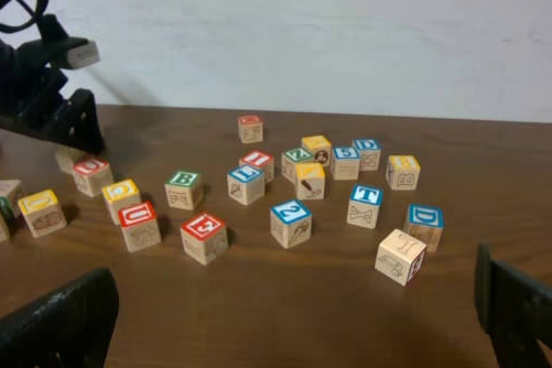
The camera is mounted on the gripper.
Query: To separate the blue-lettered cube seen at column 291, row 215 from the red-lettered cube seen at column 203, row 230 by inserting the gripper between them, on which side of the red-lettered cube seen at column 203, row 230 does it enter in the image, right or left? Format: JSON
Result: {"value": "right"}
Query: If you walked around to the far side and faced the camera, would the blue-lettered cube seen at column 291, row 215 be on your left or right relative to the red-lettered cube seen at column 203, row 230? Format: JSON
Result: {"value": "left"}
